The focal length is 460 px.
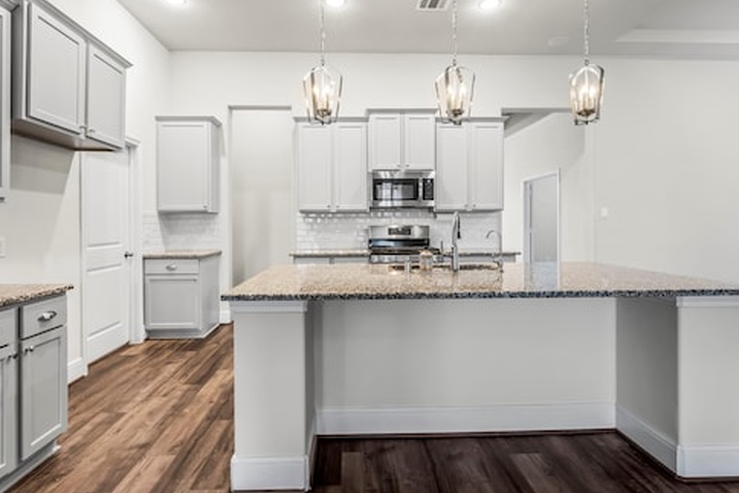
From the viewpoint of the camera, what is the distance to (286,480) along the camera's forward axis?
2121 millimetres

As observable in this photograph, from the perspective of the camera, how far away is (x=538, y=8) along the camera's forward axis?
437 centimetres

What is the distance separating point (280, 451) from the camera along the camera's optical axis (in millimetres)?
2119

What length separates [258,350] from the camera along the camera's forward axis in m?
2.10

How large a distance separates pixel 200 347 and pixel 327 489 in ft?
9.31

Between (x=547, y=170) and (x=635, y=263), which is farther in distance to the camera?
(x=547, y=170)

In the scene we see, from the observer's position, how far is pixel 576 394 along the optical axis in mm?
2721

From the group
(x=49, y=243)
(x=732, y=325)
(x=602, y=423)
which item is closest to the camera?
(x=732, y=325)

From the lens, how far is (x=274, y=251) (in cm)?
681

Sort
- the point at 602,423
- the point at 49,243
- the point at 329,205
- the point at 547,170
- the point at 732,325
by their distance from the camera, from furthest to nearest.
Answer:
the point at 547,170 > the point at 329,205 > the point at 49,243 > the point at 602,423 > the point at 732,325

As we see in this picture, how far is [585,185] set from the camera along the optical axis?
582cm

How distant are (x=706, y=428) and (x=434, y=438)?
1318 millimetres

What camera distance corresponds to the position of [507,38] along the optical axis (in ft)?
16.8

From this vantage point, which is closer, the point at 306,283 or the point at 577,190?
the point at 306,283

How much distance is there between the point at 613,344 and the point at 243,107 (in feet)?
15.2

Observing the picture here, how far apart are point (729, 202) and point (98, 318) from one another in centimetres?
719

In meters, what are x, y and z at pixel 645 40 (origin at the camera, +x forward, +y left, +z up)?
(5.16, -3.12, 2.34)

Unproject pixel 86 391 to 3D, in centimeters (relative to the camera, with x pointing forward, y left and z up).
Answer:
(341, 212, -108)

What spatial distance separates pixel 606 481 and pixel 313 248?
391cm

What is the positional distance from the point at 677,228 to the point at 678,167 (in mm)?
754

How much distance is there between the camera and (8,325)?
203 cm

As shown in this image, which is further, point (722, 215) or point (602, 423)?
point (722, 215)

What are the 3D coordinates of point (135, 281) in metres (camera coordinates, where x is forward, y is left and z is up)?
(4.64, 2.40, -0.35)
